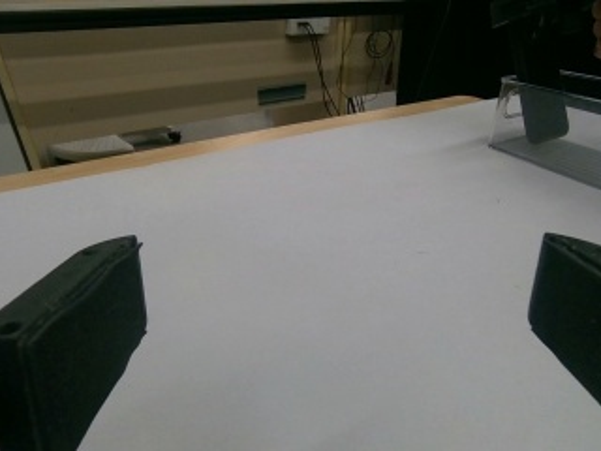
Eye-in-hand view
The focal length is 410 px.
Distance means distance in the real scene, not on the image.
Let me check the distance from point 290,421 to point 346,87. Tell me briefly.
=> Going straight from point 290,421 to point 346,87 covers 172.8 cm.
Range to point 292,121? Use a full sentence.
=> From where the picture was taken, point 292,121 is about 169.5 cm away.
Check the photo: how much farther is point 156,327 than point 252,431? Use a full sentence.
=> Compared with point 252,431, point 156,327 is farther from the lens by 4.9 cm.
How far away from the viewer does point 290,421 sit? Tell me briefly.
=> Measured from the camera, point 290,421 is 17.4 cm away.
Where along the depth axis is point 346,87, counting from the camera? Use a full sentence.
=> The estimated depth of point 346,87 from the camera is 175.1 cm.
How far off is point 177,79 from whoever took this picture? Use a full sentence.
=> Seen from the camera, point 177,79 lies at a depth of 139.1 cm.
